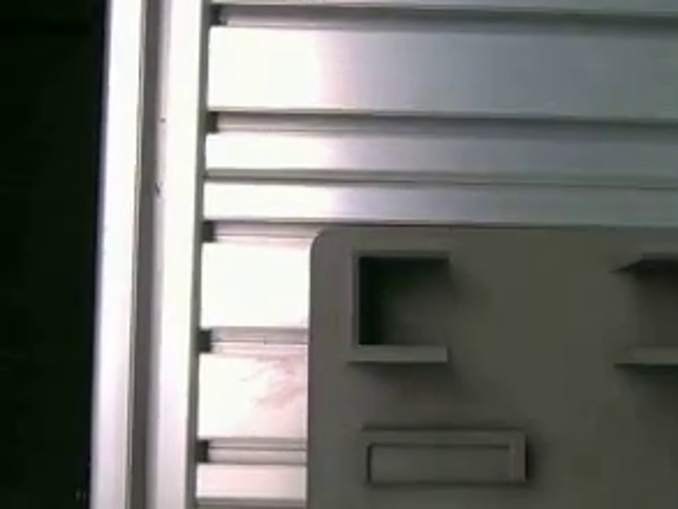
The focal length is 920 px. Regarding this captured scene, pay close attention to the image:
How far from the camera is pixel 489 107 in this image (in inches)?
13.25

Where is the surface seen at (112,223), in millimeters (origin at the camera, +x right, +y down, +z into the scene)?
(-81, -11, 341)

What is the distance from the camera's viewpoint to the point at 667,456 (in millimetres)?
312

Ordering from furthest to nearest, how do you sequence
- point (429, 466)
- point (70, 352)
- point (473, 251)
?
1. point (70, 352)
2. point (473, 251)
3. point (429, 466)

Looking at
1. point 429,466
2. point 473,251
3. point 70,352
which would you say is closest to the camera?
point 429,466

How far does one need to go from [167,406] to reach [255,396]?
0.105ft

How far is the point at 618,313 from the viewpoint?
1.046ft

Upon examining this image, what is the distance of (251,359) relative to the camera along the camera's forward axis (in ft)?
1.098

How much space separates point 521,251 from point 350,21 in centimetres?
10.6

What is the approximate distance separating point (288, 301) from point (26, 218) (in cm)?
94.8

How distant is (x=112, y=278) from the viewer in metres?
0.339

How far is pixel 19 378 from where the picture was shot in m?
1.186

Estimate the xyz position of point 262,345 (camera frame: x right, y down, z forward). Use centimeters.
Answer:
(-2.7, 3.3, 33.5)

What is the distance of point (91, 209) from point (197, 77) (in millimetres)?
889

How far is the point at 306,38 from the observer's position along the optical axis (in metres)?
0.344

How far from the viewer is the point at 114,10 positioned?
349mm

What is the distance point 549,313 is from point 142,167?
15.6cm

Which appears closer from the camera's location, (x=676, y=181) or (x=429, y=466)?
(x=429, y=466)

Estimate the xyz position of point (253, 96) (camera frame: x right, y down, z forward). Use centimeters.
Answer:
(-3.1, -5.7, 34.4)

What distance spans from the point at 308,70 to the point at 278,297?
84 mm

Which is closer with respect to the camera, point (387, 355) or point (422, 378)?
point (387, 355)

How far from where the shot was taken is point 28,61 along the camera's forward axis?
1.220 m

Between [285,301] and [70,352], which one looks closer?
[285,301]
